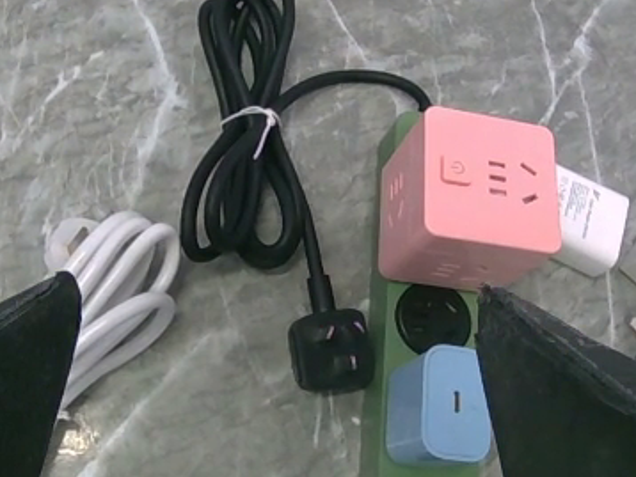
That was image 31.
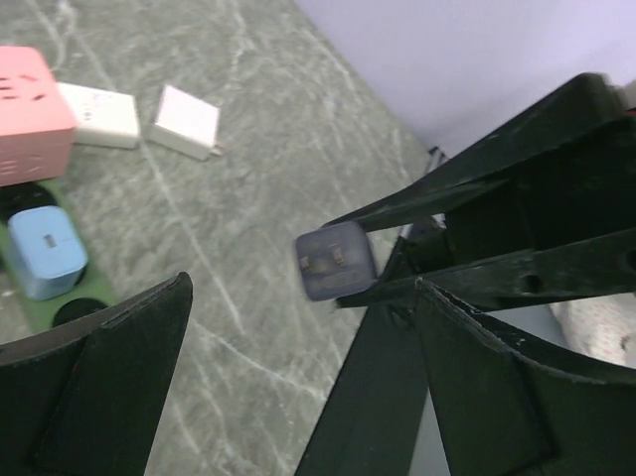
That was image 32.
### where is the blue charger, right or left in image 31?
Right.

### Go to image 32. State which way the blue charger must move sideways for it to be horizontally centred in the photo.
Right.

